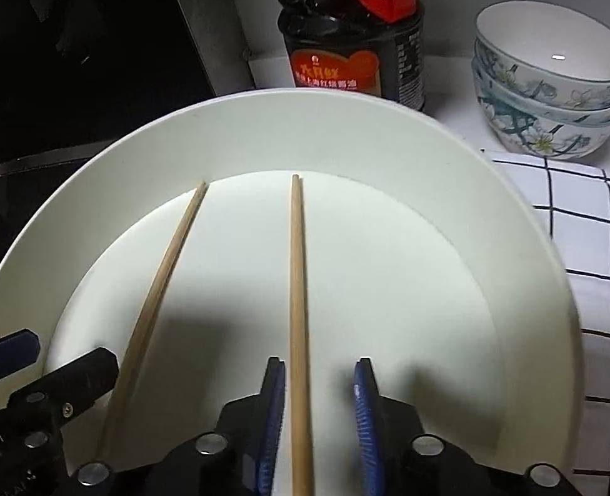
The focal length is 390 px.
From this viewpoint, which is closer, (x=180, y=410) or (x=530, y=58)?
(x=180, y=410)

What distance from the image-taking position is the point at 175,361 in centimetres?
18.4

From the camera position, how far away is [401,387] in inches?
6.13

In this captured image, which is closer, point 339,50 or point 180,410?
point 180,410

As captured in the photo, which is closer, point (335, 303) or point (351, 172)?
point (335, 303)

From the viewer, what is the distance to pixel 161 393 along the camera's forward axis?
17.5cm

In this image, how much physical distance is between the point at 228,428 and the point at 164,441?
10.1 centimetres

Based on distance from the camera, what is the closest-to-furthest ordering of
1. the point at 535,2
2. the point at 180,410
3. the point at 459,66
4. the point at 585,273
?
the point at 180,410, the point at 585,273, the point at 535,2, the point at 459,66

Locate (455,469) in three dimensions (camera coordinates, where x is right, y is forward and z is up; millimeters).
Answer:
(31, 65, -45)

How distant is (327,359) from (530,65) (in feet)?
0.65

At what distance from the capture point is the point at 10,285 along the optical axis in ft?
0.61

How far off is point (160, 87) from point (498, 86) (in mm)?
272

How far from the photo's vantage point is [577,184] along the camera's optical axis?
20.8 centimetres

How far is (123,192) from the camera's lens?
0.776 feet

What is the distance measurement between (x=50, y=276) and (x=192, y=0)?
0.750ft

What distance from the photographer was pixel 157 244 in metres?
0.24

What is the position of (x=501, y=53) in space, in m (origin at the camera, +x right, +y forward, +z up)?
(0.115, 0.188, 0.120)

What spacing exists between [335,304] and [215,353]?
65 millimetres

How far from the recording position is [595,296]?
17.8 cm

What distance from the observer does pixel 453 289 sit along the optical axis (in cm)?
17.7

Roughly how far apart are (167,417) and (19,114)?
0.44m

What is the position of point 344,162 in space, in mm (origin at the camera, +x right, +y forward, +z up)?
(23, 222, 51)

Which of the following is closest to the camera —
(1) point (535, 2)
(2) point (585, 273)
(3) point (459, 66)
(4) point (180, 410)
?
(4) point (180, 410)
